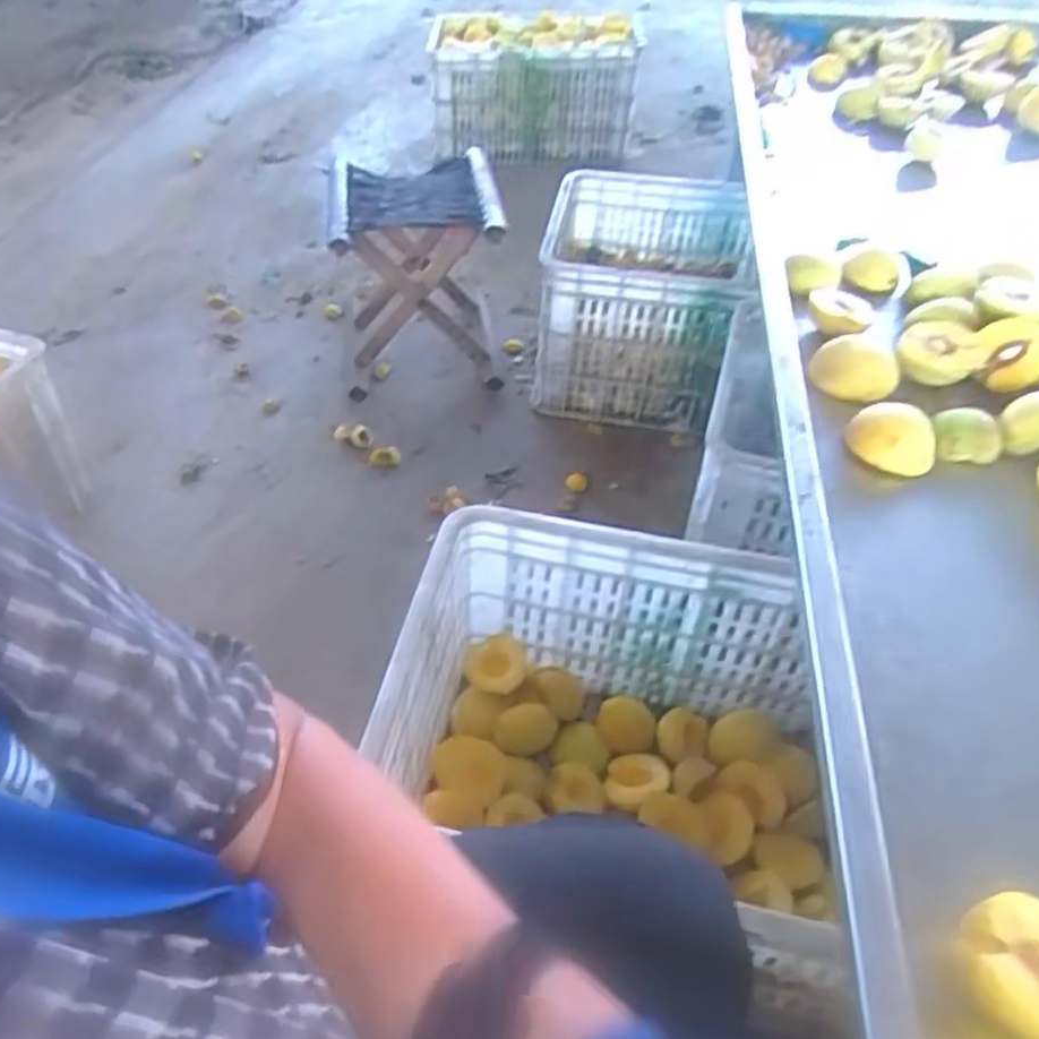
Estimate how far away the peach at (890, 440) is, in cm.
69.9
